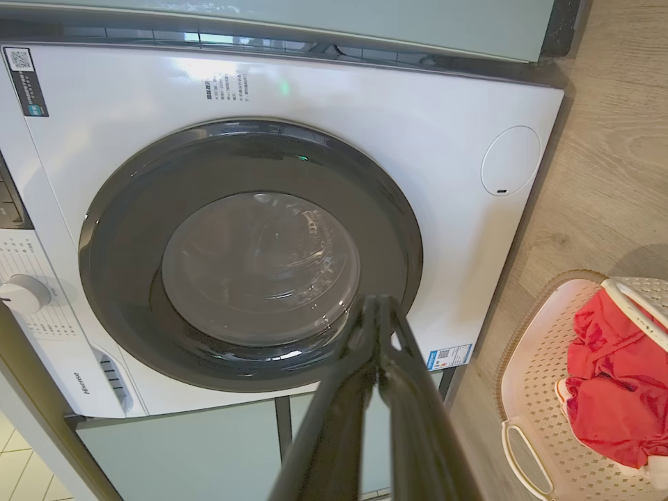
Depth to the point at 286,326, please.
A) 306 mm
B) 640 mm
B

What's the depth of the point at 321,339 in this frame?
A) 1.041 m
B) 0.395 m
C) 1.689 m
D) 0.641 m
D

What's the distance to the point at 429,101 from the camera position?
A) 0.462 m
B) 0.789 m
A

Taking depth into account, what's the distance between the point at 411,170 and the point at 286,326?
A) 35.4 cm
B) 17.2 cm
A

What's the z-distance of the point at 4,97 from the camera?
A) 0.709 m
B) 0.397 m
B

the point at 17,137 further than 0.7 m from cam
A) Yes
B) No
B

